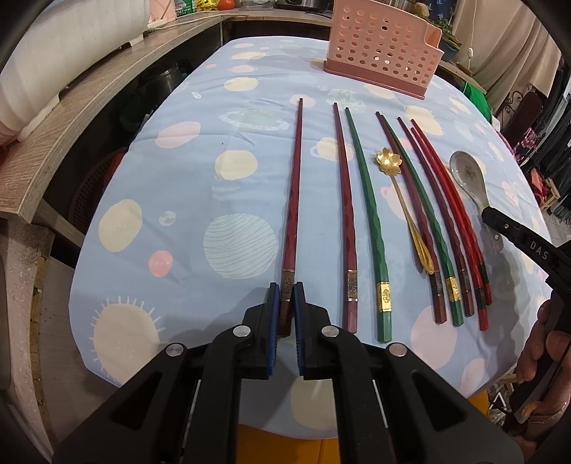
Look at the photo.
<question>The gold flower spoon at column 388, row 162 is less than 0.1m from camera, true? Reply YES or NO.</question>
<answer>NO</answer>
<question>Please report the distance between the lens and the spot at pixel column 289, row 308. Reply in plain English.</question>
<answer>The camera is 0.125m from the spot at pixel column 289, row 308.</answer>
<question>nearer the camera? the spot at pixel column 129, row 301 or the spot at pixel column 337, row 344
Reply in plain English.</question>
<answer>The spot at pixel column 337, row 344 is the nearer one.</answer>
